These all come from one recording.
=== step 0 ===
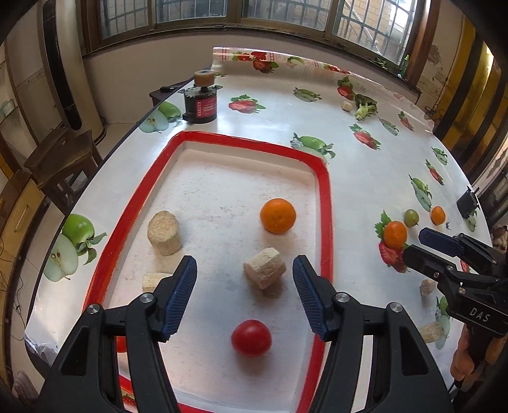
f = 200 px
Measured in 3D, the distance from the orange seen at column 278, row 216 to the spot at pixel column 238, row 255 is 54 millimeters.
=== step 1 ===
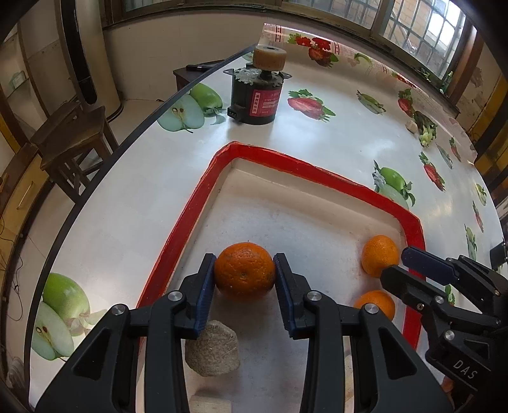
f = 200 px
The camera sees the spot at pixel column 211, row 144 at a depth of 189 millimeters.
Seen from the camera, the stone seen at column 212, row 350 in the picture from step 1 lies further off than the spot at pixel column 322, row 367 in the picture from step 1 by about 41 millimeters.
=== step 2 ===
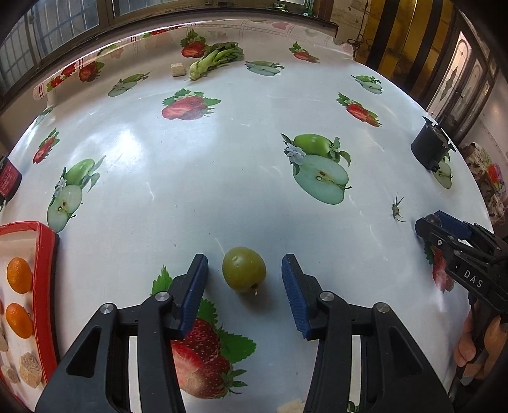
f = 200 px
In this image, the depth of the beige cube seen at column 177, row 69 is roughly 258 millimeters.
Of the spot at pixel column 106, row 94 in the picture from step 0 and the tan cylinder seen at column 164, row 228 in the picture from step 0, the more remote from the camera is the spot at pixel column 106, row 94 in the picture from step 0.
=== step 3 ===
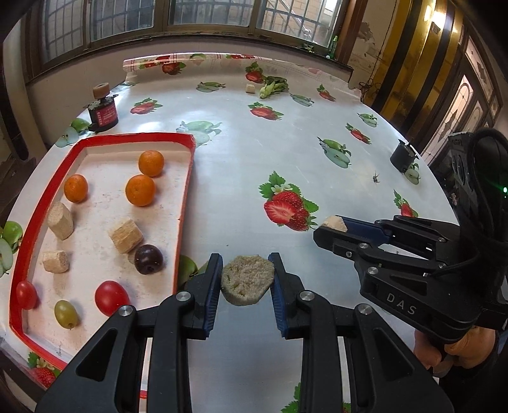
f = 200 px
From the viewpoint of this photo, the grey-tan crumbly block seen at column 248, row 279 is 94 millimeters away.
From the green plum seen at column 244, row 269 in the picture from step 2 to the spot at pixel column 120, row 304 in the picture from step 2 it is 92 millimeters.
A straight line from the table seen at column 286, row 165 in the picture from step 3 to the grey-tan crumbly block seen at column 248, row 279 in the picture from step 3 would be 224 millimeters long.
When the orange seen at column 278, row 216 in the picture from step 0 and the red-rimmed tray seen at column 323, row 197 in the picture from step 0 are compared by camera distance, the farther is the red-rimmed tray.
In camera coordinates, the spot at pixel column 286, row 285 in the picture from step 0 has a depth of 173 millimeters.
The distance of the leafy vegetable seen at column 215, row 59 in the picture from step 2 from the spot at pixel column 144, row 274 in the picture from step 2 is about 346 millimeters.
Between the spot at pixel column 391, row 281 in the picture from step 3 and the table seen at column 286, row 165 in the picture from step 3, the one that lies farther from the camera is the table seen at column 286, row 165 in the picture from step 3.
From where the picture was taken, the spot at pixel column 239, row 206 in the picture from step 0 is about 219 millimeters away.
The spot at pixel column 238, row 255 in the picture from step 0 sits 187 millimeters from the camera.
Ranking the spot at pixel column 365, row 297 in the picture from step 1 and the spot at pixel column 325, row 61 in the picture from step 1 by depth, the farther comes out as the spot at pixel column 325, row 61 in the picture from step 1.
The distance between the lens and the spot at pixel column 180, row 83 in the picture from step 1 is 869 millimeters.
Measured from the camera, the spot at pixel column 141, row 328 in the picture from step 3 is 61 millimeters away.
